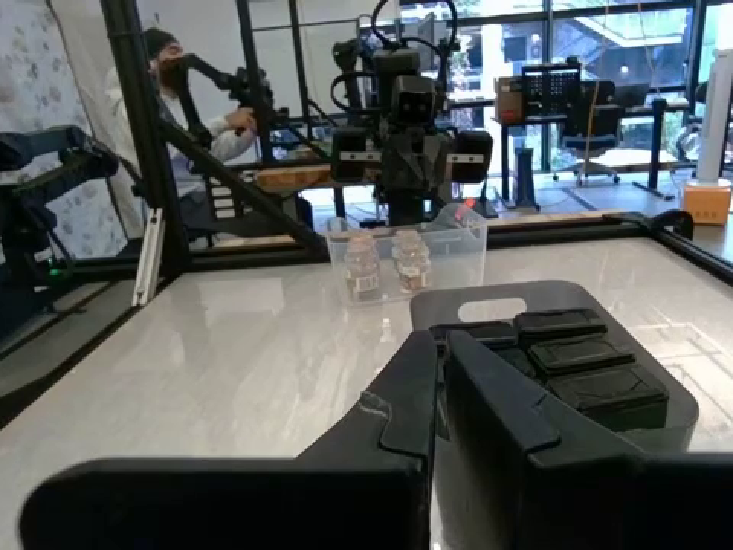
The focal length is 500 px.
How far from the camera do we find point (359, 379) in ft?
1.465

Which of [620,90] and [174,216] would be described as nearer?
[174,216]

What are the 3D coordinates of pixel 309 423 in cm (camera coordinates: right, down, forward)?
(-4.4, 11.7, 39.5)

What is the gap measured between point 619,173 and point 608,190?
276 mm

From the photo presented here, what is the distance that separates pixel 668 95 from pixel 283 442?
4.089 m

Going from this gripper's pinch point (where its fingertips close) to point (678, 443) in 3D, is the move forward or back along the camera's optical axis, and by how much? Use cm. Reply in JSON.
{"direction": "forward", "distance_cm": 11.0}

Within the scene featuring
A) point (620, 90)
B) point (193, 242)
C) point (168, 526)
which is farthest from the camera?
point (620, 90)

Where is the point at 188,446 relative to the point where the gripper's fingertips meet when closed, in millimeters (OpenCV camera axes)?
(-152, 112, 278)

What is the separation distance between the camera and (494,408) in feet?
0.228

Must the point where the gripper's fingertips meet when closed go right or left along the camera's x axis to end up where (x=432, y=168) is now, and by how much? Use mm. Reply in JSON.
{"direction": "right", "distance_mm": 55}

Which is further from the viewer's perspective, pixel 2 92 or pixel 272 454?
pixel 2 92

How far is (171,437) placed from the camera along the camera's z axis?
15.74 inches

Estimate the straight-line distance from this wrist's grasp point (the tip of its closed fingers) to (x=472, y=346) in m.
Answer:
0.014

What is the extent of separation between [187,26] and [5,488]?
127.72 inches

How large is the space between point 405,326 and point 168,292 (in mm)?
363

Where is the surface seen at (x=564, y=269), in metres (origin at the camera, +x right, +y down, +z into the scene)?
(0.260, -0.007, 0.634)

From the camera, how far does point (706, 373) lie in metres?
0.392

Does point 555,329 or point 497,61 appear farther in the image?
point 497,61

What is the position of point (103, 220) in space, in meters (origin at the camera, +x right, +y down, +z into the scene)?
(-1.161, -0.240, 2.271)

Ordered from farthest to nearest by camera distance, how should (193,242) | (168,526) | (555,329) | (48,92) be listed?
(48,92)
(193,242)
(555,329)
(168,526)

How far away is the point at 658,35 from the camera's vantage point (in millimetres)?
3349

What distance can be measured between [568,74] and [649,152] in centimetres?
95.5

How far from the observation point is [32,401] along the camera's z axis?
0.474 meters

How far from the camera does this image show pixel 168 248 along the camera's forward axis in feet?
2.467

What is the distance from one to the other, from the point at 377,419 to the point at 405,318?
49.0cm

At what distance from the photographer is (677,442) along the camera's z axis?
21.9 cm

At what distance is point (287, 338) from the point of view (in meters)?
0.538
